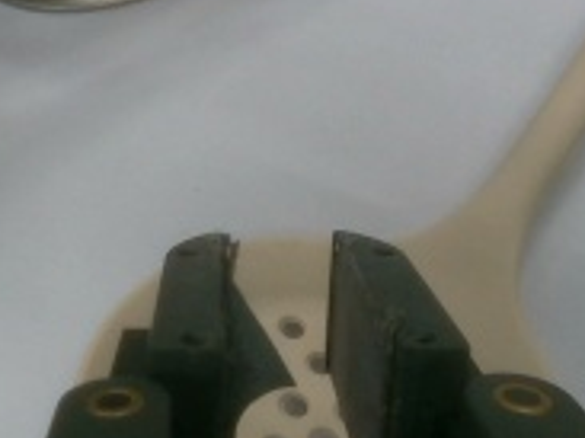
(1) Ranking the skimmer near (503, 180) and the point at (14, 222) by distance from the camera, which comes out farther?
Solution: The point at (14, 222).
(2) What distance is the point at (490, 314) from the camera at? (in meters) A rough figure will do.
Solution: The point at (490, 314) sits about 0.17 m away.
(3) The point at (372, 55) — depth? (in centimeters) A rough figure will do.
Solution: About 21 cm from the camera.
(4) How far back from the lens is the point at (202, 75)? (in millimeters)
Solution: 216 mm, roughly.
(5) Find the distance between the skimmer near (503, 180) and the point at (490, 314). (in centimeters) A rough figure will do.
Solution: Somewhere around 3 cm.
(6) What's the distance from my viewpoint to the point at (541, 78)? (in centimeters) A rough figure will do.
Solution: It's about 20 cm away.
